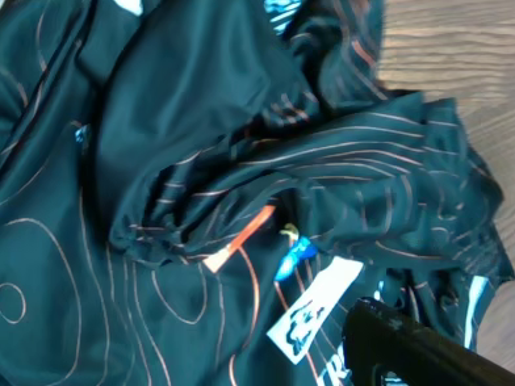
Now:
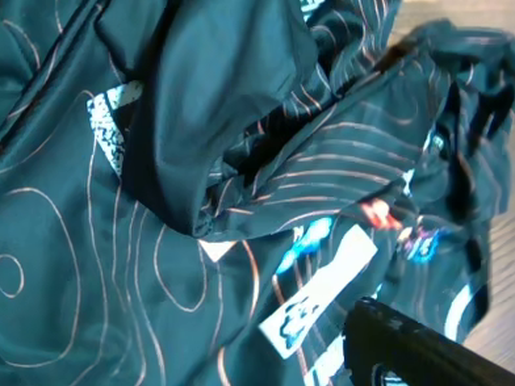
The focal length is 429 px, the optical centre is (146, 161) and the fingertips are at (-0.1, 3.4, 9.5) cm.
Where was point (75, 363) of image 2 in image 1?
[81, 382]
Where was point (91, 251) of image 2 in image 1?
[88, 273]
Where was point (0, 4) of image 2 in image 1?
out of view
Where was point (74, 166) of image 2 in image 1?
[66, 193]
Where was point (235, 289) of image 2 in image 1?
[237, 298]
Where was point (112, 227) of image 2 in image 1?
[107, 249]
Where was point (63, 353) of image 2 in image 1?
[69, 374]
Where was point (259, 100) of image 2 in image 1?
[226, 112]
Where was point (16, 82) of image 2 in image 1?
[6, 121]
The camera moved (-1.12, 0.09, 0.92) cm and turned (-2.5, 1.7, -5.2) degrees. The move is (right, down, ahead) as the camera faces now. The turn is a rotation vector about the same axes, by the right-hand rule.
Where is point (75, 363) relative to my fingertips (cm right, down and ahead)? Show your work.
In image 1: (81, 382)
Lens distortion: small
Without the rotation = (81, 382) rotated by (2.5, -1.7, 5.2) degrees = (51, 353)
Parallax in x = 51 − 75 = -24 px
Pixels from centre = 51 − 146 = -95 px
Depth = (focal length × move right − pixels from centre × move ahead) ÷ parallax = (429 × (-1.12) − (-95) × 0.92) ÷ (-24) = (-480.48 − (-87.4)) ÷ (-24) = -393.08 ÷ (-24) = 16.4 cm
Right of the camera = (x − centre x) × depth ÷ focal length = (75 − 146) × 16.4 ÷ 429 = -2.7 cm
Down from the camera = (y − centre y) × depth ÷ focal length = (363 − 161) × 16.4 ÷ 429 = 7.7 cm
From the fingertips = (right, down, depth) − fingertips = (-2.7, 7.7, 16.4) − (-0.1, 3.4, 9.5) = (-2.6, 4.3, 6.9) cm
Would the fingertips close on that exact spot? no
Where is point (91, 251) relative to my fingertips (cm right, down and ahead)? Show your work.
In image 1: (88, 273)
Lens distortion: small
Without the rotation = (88, 273) rotated by (2.5, -1.7, 5.2) degrees = (67, 247)
Parallax in x = 67 − 91 = -24 px
Pixels from centre = 67 − 146 = -79 px
Depth = (focal length × move right − pixels from centre × move ahead) ÷ parallax = (429 × (-1.12) − (-79) × 0.92) ÷ (-24) = (-480.48 − (-72.68)) ÷ (-24) = -407.8 ÷ (-24) = 17.0 cm
Right of the camera = (x − centre x) × depth ÷ focal length = (91 − 146) × 17.0 ÷ 429 = -2.2 cm
Down from the camera = (y − centre y) × depth ÷ focal length = (251 − 161) × 17.0 ÷ 429 = 3.6 cm
From the fingertips = (right, down, depth) − fingertips = (-2.2, 3.6, 17.0) − (-0.1, 3.4, 9.5) = (-2.1, 0.2, 7.5) cm
Would the fingertips close on that exact spot? no
